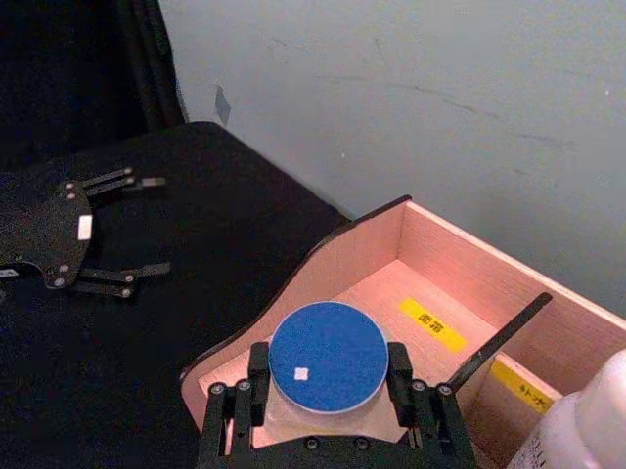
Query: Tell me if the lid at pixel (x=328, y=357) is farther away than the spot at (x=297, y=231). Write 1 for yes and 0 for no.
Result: 0
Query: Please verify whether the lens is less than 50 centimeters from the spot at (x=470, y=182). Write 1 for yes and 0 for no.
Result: 1
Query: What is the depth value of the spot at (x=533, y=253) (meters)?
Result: 0.304 meters
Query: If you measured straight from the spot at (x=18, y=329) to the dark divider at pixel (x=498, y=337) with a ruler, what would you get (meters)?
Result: 0.420 meters
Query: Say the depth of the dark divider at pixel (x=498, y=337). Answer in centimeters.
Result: 18.8 centimeters
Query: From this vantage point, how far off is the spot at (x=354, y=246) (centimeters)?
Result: 26.1 centimeters
